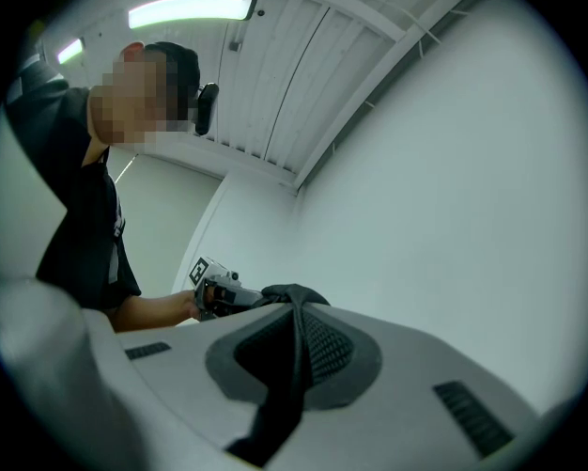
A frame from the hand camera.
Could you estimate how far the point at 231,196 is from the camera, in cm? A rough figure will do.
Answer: About 166cm from the camera.
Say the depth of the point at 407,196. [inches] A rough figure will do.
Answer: Looks like 19in.
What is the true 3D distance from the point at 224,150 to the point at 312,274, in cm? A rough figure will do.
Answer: 195cm
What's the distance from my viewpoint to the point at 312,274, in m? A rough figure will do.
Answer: 0.99m, roughly.
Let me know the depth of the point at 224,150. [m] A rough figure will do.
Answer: The point at 224,150 sits about 1.69m away.
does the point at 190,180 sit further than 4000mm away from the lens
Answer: Nope
